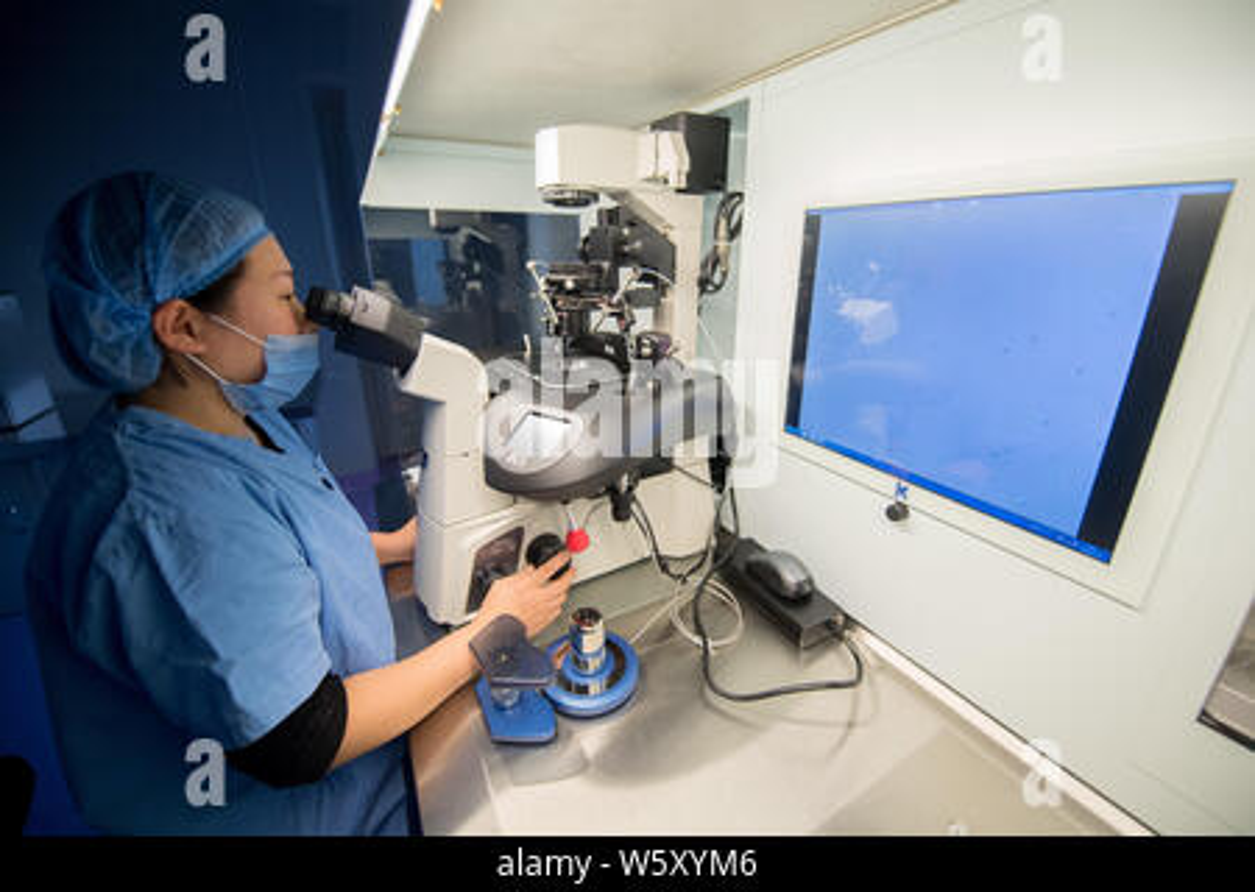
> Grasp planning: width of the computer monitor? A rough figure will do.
17 inches
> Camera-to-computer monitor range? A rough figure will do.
23 inches
